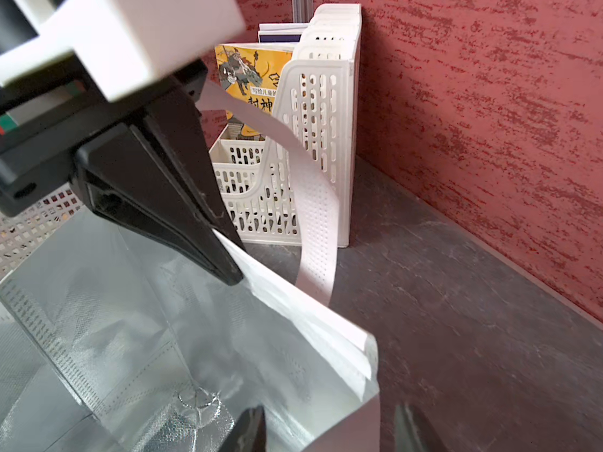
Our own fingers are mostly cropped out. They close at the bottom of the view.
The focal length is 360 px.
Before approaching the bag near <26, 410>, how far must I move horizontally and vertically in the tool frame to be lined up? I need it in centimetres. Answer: 21 centimeters left, 14 centimeters down
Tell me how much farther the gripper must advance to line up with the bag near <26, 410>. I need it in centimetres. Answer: Around 11 centimeters
